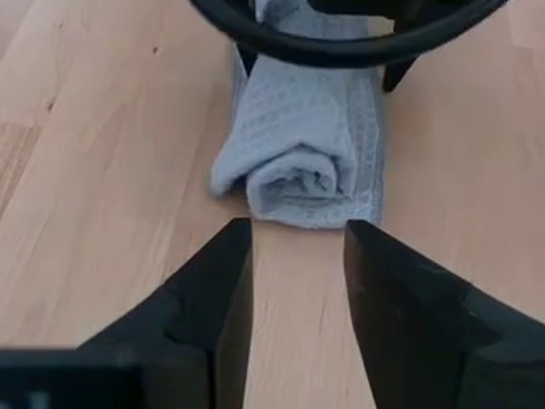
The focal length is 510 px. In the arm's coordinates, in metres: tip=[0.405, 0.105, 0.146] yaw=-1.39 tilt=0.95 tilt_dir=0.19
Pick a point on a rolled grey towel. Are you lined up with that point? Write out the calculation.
Rolled grey towel: at (301, 141)
Going straight down, the gripper lands at: (277, 389)
Offset right in the picture ≈ 0.013 m
Offset up in the picture ≈ 0.108 m
Picture right, in the arm's axes = (cos(yaw), sin(yaw)) = (cos(-1.39), sin(-1.39)) = (0.180, -0.984)
Picture up, in the arm's axes = (-sin(yaw), cos(yaw)) = (0.984, 0.180)
Move = offset right × picture right + offset up × picture up = 0.013 × (0.180, -0.984) + 0.108 × (0.984, 0.180) = (0.109, 0.007) m
New position = tip + move = (0.405, 0.105) + (0.109, 0.007) = (0.514, 0.112) m
Distance to move = √(0.109² + 0.007²) = 0.109 m
Lined up (within 0.02 m)? 0.109 ≥ 0.02, so no
